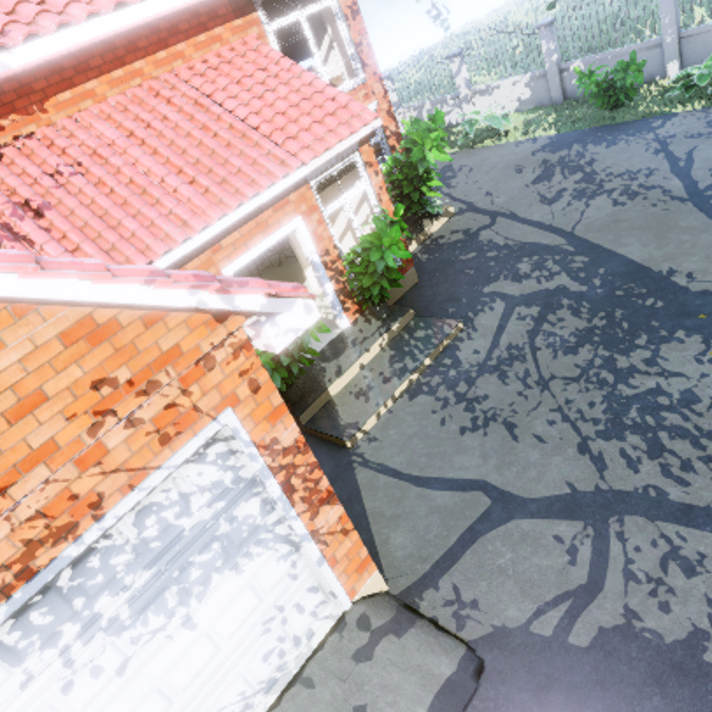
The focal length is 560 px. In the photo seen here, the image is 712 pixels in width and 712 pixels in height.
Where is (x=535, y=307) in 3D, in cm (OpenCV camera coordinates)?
(288, -79, 921)

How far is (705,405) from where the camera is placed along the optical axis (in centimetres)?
638

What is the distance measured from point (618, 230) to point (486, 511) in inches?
255

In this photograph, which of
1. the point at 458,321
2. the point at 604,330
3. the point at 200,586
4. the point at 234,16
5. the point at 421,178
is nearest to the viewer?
the point at 200,586

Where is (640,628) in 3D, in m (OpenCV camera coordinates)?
(2.32, 2.23, 4.77)

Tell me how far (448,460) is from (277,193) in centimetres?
496

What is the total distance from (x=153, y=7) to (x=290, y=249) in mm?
7433

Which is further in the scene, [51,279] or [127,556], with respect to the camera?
[127,556]

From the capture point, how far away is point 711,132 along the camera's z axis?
12.2 meters

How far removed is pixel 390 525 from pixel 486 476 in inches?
49.9

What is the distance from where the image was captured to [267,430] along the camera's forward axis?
4568 millimetres

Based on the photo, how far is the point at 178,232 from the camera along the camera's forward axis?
762 cm

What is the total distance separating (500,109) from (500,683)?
18903 mm

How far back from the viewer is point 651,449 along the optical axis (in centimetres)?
616

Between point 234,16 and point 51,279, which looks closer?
point 51,279

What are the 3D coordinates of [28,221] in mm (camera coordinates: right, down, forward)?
(-4414, -1812, 7313)

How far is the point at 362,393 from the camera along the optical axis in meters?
8.77

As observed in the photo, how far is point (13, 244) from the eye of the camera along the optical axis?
7070 mm

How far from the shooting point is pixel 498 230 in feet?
39.9

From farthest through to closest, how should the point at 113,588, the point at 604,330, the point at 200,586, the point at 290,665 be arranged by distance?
the point at 604,330 → the point at 290,665 → the point at 200,586 → the point at 113,588

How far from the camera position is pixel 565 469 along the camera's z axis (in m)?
6.37

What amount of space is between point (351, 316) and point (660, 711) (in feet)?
24.2

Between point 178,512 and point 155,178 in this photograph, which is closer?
point 178,512
